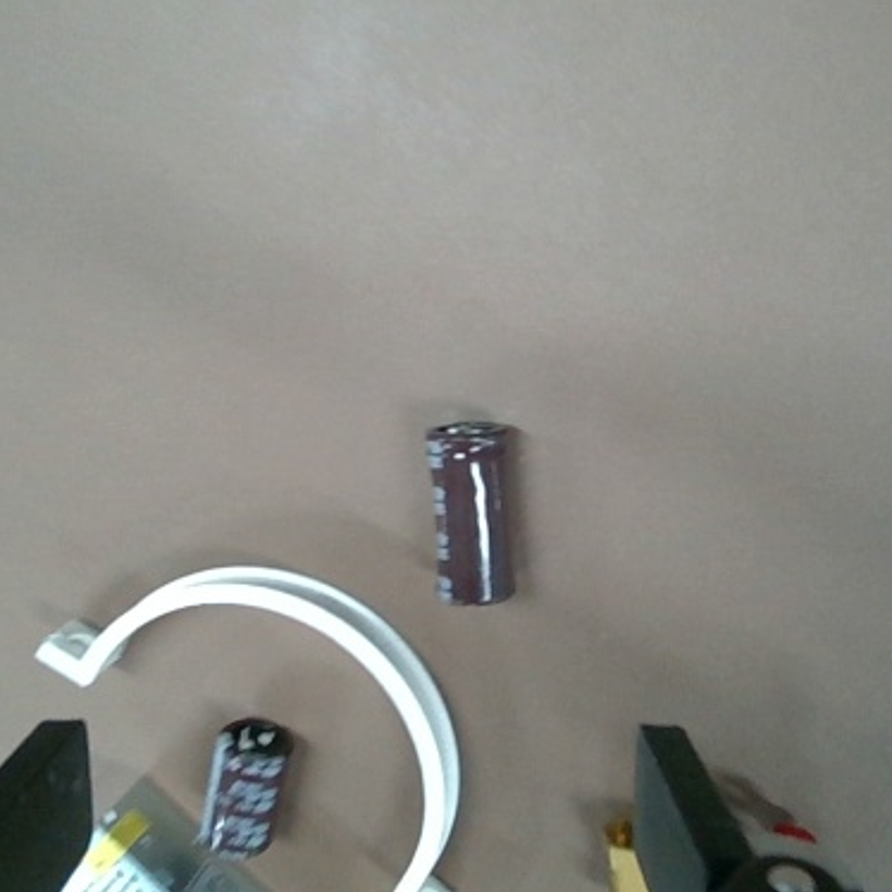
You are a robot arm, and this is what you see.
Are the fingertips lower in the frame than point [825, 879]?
no
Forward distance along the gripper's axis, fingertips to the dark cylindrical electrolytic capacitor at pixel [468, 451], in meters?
0.158 m
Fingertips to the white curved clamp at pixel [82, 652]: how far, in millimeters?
253 mm
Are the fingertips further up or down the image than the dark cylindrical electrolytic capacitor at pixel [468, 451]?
down
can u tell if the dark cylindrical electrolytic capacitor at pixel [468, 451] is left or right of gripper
right
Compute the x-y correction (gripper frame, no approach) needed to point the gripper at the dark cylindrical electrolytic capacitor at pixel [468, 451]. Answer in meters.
0.027 m right, then 0.039 m up
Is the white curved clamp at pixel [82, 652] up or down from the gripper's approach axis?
down
